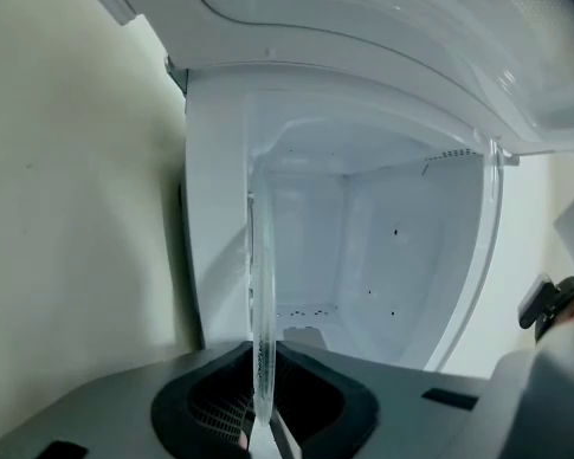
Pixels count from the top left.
1. Tell me the distance from the camera to the spot at (218,360).
Approximately 6.6 cm.
2. checking depth order, the spot at (348,373) or the spot at (271,394) nearer the camera?
The spot at (348,373).
3. What's the depth of the spot at (344,367) in this frame?
Approximately 6.2 cm.
4. Could you estimate how far the spot at (258,375) is from the camera?
Approximately 8.0 cm.
5. I'm trying to figure out how much farther back the spot at (259,359) is than the spot at (217,363). Any idea?
Approximately 2.0 cm.
